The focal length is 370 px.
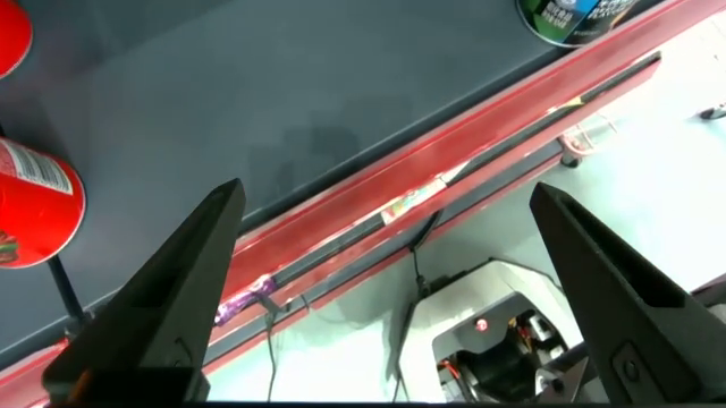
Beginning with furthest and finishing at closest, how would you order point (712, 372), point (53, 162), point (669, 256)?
point (669, 256) → point (53, 162) → point (712, 372)

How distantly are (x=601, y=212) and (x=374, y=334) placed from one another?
82.6 centimetres

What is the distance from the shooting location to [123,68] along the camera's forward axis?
0.24 metres

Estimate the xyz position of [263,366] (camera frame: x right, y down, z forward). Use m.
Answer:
(-0.269, 0.444, 1.041)

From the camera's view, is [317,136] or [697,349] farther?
[317,136]

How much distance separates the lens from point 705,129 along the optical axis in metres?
1.25

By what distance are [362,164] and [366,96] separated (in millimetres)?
45

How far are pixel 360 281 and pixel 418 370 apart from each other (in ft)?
0.98

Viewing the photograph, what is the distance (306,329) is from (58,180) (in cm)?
93.6

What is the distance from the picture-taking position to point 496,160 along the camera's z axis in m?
0.67

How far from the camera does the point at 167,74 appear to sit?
23.5 centimetres

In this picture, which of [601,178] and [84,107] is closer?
[84,107]

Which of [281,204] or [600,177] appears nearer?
[281,204]

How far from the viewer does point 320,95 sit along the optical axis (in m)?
0.23

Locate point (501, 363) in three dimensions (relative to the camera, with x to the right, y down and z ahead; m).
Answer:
(0.355, 0.386, 0.921)

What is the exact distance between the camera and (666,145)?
48.43 inches

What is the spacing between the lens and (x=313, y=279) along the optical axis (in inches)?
25.31

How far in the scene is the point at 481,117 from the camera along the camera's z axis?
0.24 metres

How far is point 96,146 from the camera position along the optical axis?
224 millimetres

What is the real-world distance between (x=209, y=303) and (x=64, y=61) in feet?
0.79

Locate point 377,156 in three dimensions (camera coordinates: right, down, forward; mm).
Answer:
(11, -31, 226)

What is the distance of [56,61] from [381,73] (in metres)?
0.21

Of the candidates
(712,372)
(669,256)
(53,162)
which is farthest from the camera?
(669,256)
